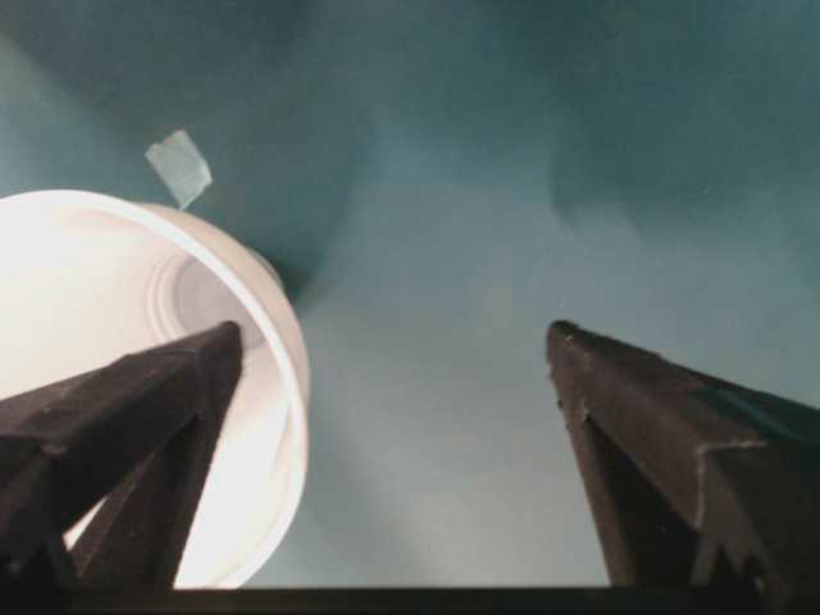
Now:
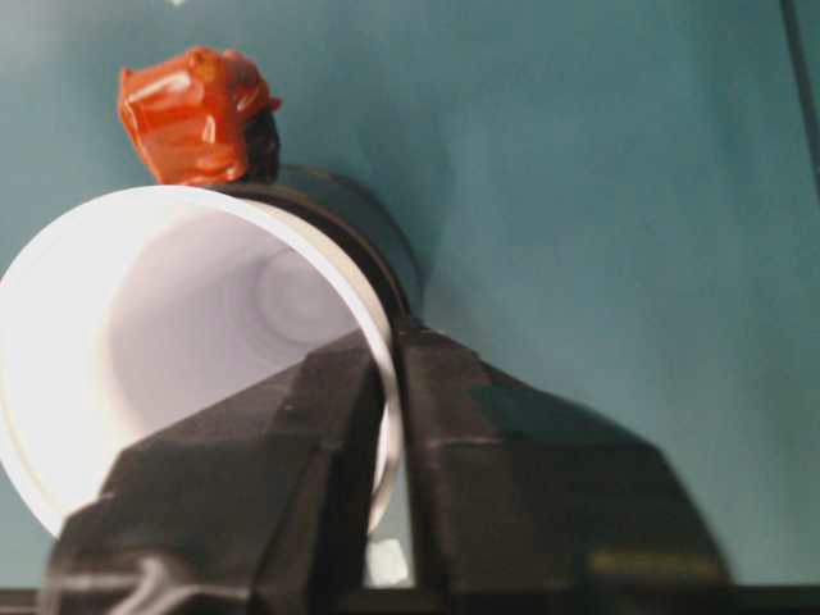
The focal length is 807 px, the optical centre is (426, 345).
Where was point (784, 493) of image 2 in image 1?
out of view
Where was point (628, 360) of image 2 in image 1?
out of view
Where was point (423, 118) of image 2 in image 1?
out of view
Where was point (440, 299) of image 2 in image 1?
out of view
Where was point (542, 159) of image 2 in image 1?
out of view
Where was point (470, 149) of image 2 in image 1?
out of view
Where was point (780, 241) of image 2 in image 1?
out of view
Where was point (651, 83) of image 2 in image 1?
out of view
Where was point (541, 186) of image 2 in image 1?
out of view
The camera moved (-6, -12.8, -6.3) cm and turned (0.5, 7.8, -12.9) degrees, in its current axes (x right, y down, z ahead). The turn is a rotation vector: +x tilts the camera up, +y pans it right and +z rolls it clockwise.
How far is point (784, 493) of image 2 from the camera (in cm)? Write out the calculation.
Match in image 1: out of view, so can't triangulate
Estimated depth ≈ 24.3 cm
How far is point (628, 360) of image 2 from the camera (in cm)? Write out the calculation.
Match in image 1: out of view, so can't triangulate
Estimated depth ≈ 23.1 cm
